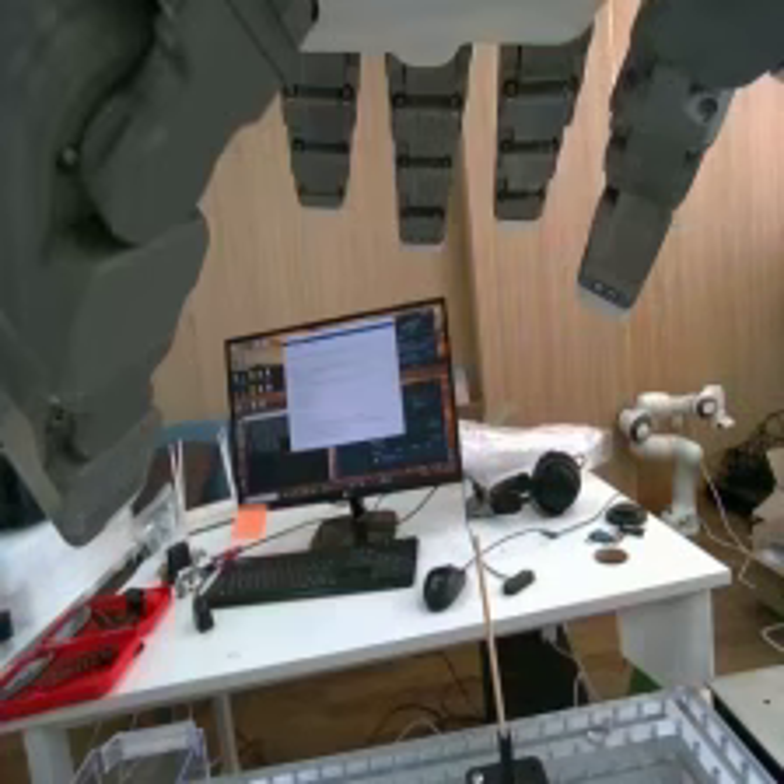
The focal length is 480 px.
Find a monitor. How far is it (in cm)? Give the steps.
Location: (344, 404)
Endpoints: (233, 427), (452, 405)
Apparent size = √((452 - 233)² + (427 - 405)²) = 220 px
Actual size ≈ 52.5 cm
Depth = focal length × actual size / apparent size = 480 × 52.5 / 220 = 114.5 cm
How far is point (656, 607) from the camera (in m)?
0.794
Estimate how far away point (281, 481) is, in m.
1.135
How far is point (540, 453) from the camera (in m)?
1.177
